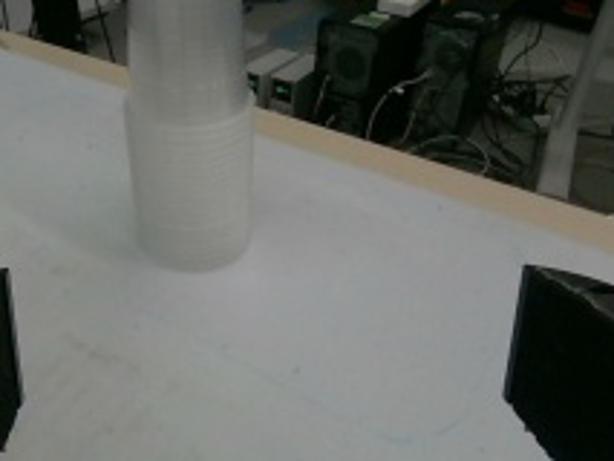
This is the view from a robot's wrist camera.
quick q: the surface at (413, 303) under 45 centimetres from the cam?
Yes
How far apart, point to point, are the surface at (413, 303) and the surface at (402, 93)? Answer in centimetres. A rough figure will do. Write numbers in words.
One hundred forty-one centimetres
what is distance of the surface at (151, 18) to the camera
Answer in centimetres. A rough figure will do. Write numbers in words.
Twenty-nine centimetres
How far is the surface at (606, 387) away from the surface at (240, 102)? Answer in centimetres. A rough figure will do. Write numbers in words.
Twenty-six centimetres
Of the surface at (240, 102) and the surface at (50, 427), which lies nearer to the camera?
The surface at (50, 427)
